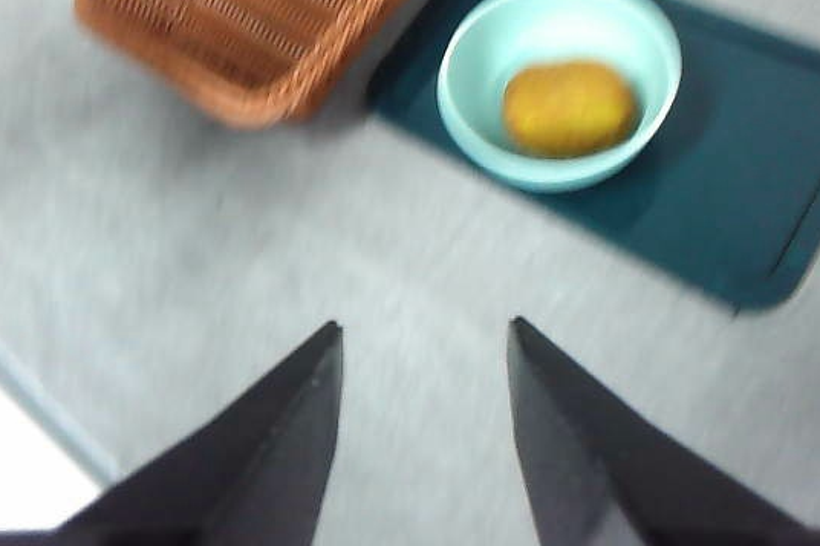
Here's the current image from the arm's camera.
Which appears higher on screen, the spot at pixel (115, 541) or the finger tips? the finger tips
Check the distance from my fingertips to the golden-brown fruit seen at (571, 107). about 25.4 cm
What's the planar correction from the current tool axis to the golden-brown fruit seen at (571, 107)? right: 7.7 cm, down: 2.3 cm
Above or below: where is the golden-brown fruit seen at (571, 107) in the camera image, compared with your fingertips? above
